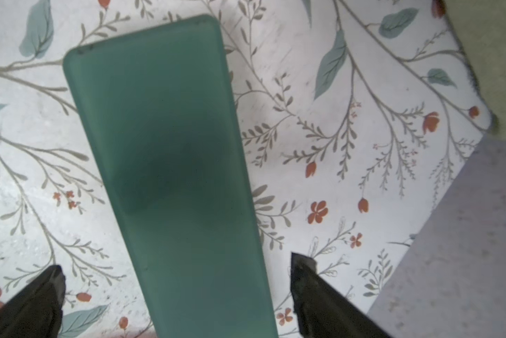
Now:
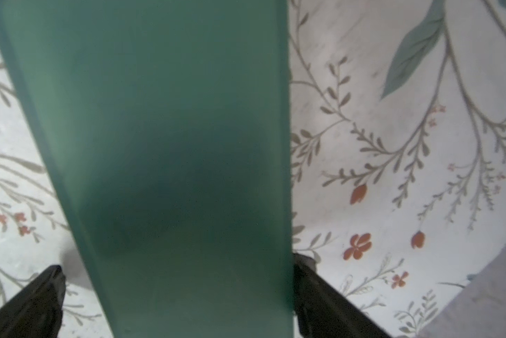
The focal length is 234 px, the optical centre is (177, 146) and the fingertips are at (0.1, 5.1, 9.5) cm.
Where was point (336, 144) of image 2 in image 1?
[288, 132]
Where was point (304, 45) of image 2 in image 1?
[257, 67]
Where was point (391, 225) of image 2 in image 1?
[340, 194]
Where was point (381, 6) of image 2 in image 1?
[303, 40]
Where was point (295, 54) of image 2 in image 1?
[252, 73]
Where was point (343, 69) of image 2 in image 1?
[285, 81]
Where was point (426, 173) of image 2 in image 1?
[358, 151]
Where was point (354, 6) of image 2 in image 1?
[286, 41]
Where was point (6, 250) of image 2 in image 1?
[58, 221]
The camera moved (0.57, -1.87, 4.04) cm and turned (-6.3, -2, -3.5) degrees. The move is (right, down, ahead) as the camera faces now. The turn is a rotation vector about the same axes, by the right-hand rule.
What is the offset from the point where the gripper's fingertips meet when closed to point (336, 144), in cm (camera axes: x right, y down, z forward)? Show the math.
In image 1: (288, 132)
Lens distortion: small
Corrected for the turn = (288, 132) rotated by (6.3, 2, 3.5) degrees = (301, 113)
Shift in x = 301 - 336 = -35 px
Pixels from centre = 301 - 177 = 124 px
Depth = (focal length * move right - pixels from centre * move ahead) / shift = (234 * 0.57 - 124 * 4.04) / (-35) = (133.38 - 500.96) / (-35) = -367.58 / (-35) = 10.5 cm
Right of the camera = (x - centre x) * depth / focal length = (336 - 177) * 10.5 / 234 = 7.1 cm
Down from the camera = (y - centre y) * depth / focal length = (144 - 146) * 10.5 / 234 = -0.1 cm
Offset = (right, down, depth) - fingertips = (7.1, -0.1, 10.5) - (0.1, 5.1, 9.5) = (7.0, -5.2, 1.0) cm
Would closing now pinch that exact spot? no
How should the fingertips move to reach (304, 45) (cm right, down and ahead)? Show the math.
In image 1: (257, 67)
Lens distortion: small
Corrected for the turn = (257, 67) rotated by (6.3, 2, 3.5) degrees = (276, 42)
Shift in x = 276 - 304 = -28 px
Pixels from centre = 276 - 177 = 99 px
Depth = (focal length * move right - pixels from centre * move ahead) / shift = (234 * 0.57 - 99 * 4.04) / (-28) = (133.38 - 399.96) / (-28) = -266.58 / (-28) = 9.5 cm
Right of the camera ≈ 5.2 cm
Down from the camera ≈ -3.8 cm
Offset = (right, down, depth) - fingertips = (5.2, -3.8, 9.5) - (0.1, 5.1, 9.5) = (5.1, -8.9, 0.0) cm
Would closing now pinch that exact spot? no
